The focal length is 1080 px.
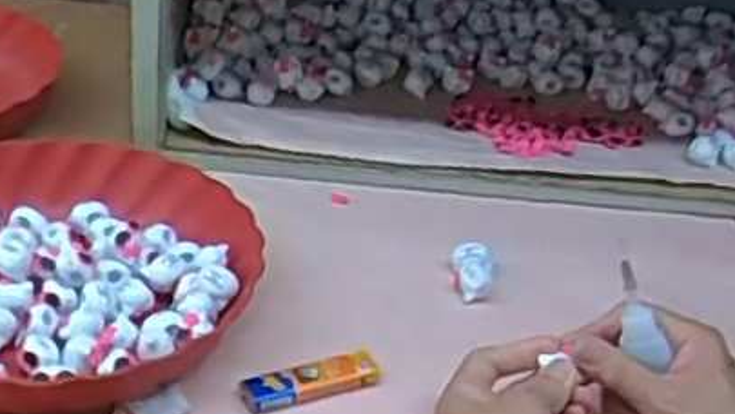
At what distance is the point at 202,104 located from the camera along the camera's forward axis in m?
0.843

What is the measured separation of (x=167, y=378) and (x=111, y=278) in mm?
104

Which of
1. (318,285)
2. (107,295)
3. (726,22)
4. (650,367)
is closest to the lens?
(650,367)

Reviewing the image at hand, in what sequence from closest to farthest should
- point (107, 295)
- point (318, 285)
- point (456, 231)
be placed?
1. point (107, 295)
2. point (318, 285)
3. point (456, 231)

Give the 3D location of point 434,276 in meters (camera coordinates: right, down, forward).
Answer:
(0.046, 0.048, 0.739)

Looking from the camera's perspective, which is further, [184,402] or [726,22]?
[726,22]

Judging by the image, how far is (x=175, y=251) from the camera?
2.214 ft

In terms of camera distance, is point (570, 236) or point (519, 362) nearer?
point (519, 362)

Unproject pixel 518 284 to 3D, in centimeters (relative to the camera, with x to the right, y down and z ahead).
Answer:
(10.4, 5.3, 75.0)

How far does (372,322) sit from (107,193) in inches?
7.76

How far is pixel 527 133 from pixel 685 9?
0.278m

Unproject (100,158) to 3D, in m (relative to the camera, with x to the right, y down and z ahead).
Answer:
(-0.183, -0.033, 0.730)

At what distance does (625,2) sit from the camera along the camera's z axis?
1.037 meters

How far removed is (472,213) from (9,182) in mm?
333

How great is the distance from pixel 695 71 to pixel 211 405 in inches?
22.53

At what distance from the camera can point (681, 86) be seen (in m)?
0.948

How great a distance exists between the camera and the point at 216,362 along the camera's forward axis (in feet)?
1.995

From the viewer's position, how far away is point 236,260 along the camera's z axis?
669mm

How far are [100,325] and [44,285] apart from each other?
0.052 metres

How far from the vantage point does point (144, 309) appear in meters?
0.640

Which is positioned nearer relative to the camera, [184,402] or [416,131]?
[184,402]

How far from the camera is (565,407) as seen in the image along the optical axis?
0.561 meters

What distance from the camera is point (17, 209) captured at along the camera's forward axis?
69.5 centimetres
